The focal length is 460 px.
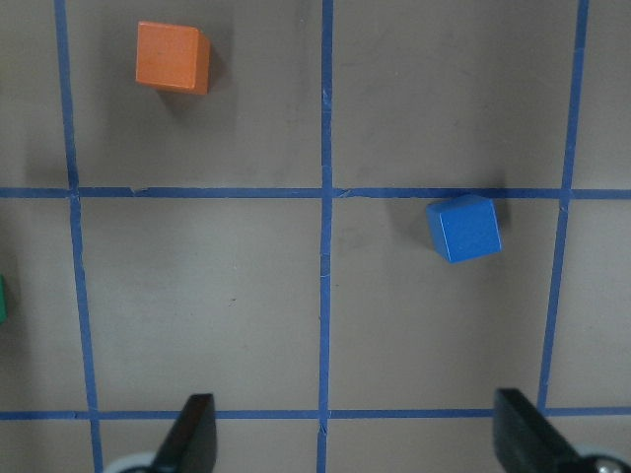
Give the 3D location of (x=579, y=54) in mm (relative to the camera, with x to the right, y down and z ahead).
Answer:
(245, -170, 431)

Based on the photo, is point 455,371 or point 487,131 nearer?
point 487,131

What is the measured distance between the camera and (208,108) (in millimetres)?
432

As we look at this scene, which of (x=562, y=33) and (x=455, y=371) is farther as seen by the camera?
(x=455, y=371)

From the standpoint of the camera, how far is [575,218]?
461mm

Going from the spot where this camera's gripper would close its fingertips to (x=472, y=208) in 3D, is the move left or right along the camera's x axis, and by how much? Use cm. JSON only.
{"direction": "right", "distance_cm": 12.4}

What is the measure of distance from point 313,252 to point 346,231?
40 millimetres

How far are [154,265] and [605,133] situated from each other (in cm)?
46.6

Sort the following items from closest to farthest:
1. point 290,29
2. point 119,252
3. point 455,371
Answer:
point 290,29 < point 119,252 < point 455,371

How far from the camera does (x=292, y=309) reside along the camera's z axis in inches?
18.56

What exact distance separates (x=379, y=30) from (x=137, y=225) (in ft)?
0.979

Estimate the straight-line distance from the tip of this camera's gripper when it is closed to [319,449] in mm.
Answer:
387

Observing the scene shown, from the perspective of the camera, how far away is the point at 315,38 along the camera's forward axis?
1.389ft

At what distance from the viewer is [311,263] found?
0.463 meters

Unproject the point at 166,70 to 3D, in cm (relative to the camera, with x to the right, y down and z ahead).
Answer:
(-12.9, -13.5, 37.8)

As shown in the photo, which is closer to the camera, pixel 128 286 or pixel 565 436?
pixel 128 286

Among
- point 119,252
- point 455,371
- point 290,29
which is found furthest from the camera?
point 455,371

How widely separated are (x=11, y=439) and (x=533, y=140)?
63.1cm

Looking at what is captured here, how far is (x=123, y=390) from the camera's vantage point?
48.3cm

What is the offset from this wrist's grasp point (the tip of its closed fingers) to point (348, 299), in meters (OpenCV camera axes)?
(0.017, 0.008, 0.311)

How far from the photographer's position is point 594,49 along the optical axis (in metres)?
0.431

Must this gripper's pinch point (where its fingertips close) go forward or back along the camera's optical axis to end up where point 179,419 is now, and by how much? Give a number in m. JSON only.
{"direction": "back", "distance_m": 0.032}

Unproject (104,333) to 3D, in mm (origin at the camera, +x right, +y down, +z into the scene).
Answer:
(-225, 104, 471)

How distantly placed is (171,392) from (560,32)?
530 millimetres

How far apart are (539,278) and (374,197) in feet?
0.634

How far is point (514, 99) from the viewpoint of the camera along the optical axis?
438 millimetres

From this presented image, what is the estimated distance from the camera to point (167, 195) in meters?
0.446
